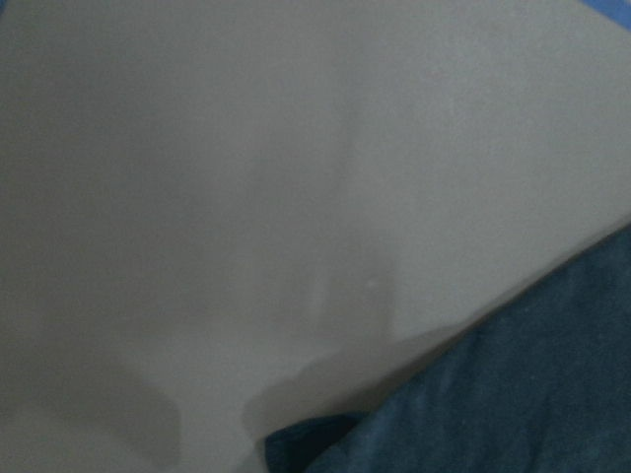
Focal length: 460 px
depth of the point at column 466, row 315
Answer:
approx. 18.2 cm
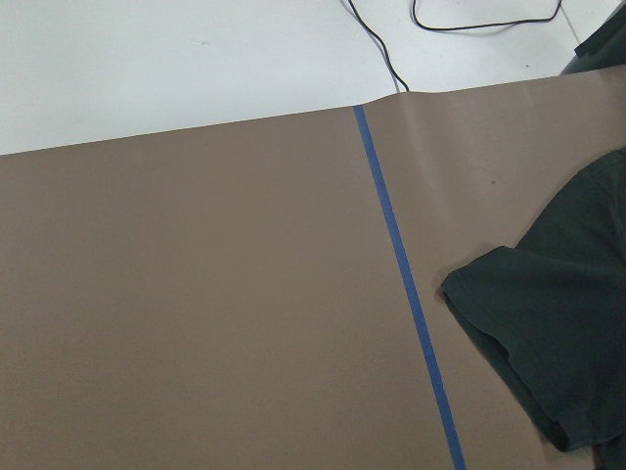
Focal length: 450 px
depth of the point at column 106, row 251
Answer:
approx. 42.3 cm
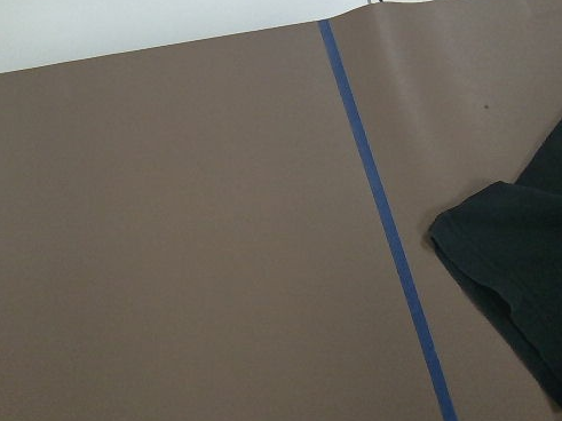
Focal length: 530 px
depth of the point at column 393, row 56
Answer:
approx. 47.9 cm
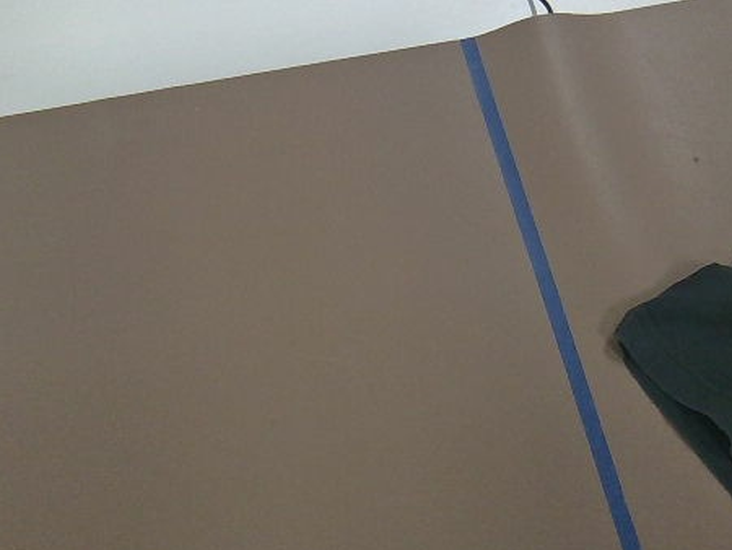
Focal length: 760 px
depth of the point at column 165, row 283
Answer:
approx. 43.7 cm
